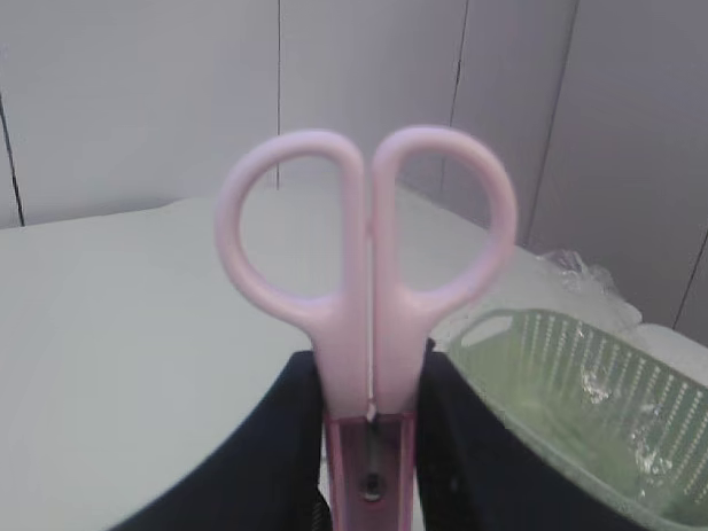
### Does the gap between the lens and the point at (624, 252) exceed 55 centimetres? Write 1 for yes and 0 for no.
1

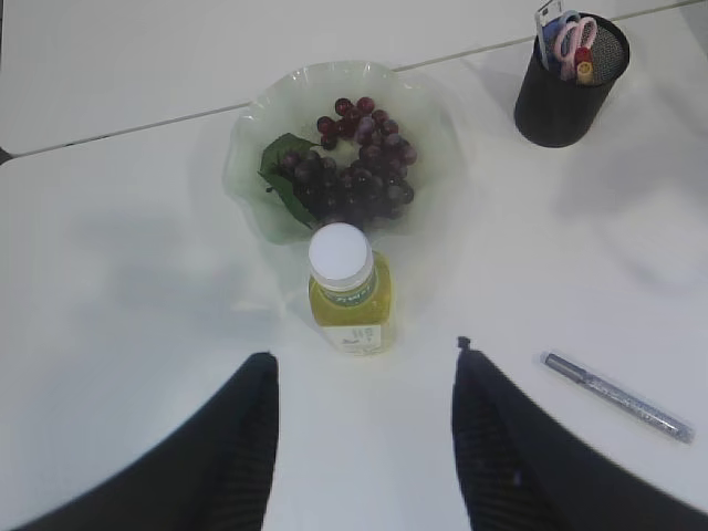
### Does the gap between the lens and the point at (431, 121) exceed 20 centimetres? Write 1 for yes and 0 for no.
1

